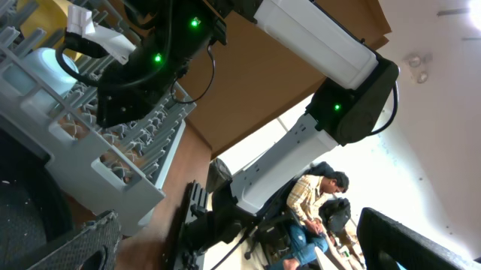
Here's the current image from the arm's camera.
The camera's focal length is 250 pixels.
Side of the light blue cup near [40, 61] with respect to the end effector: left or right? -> Left.
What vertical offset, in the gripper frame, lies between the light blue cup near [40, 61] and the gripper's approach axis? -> Up 0.8 inches.
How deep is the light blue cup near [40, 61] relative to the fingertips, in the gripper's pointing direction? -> 10.0 inches.
